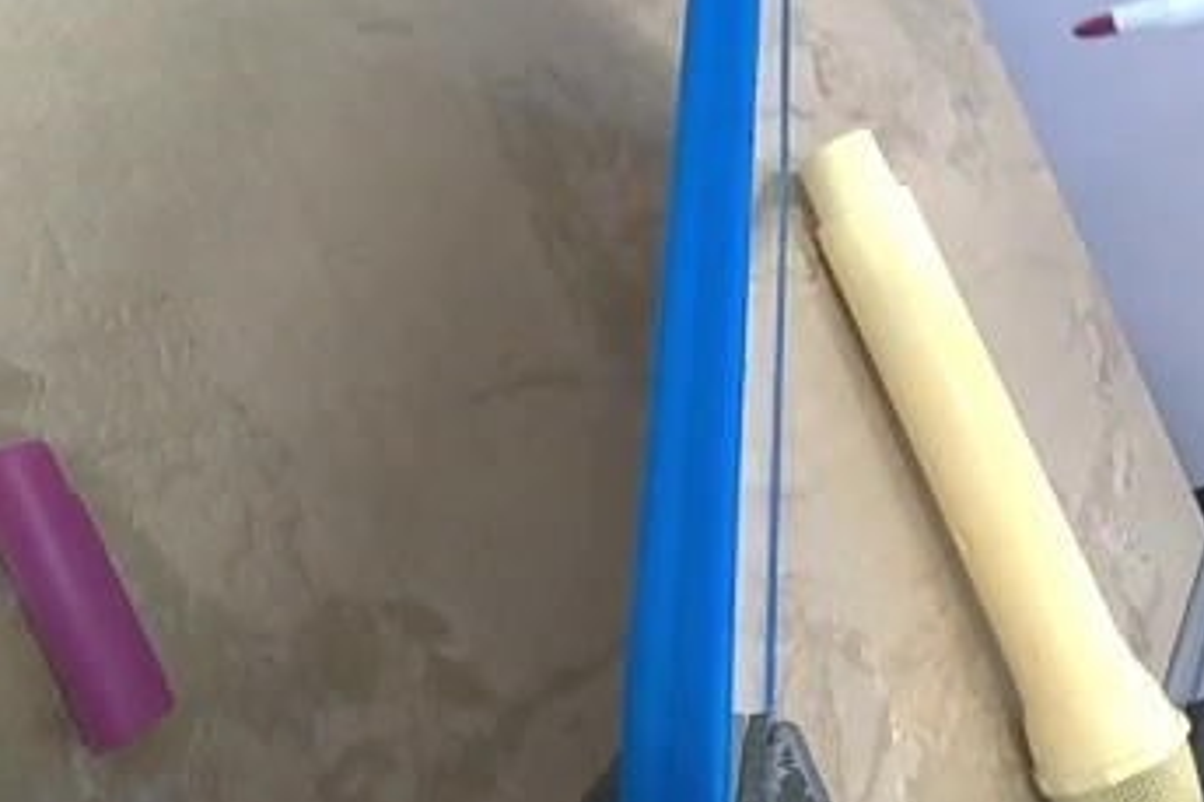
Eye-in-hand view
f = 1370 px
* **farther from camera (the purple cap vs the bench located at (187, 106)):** bench
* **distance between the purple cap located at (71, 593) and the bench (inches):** 4
